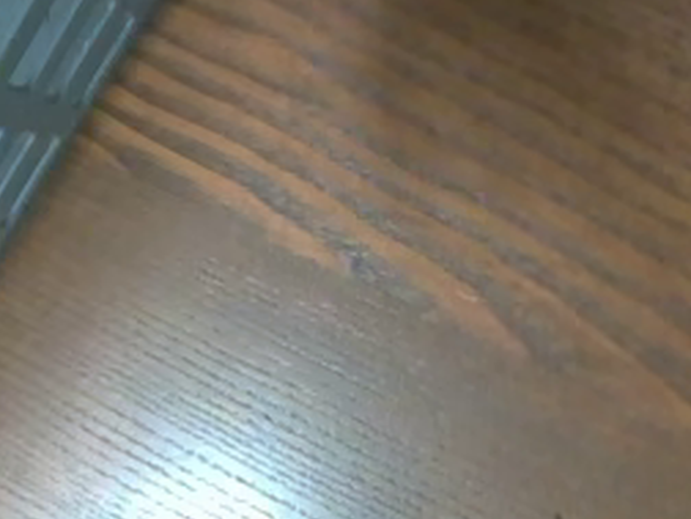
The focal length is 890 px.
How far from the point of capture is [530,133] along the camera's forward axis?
0.271 m

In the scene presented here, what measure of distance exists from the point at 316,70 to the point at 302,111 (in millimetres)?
13

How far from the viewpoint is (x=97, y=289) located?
278 mm

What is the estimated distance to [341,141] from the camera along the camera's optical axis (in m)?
0.274

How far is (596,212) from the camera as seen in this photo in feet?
0.888

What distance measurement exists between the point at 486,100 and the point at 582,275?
0.060 m

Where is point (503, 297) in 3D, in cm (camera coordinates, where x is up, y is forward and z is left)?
(-1.2, 27.2, -4.8)

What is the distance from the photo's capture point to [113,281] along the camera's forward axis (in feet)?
0.912

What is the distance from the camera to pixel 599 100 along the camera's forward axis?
0.887 ft

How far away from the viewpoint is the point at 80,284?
0.279 m

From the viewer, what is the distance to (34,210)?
27.9 cm

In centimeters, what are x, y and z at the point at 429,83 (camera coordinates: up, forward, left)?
(5.3, 27.3, -2.5)

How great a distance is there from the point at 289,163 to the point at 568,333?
10.0 centimetres

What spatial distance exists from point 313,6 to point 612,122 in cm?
9.7

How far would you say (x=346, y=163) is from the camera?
10.79 inches

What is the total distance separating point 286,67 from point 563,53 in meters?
0.084

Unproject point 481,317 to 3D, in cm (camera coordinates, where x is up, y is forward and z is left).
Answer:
(-1.8, 27.3, -4.1)

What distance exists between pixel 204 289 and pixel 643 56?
5.92 inches
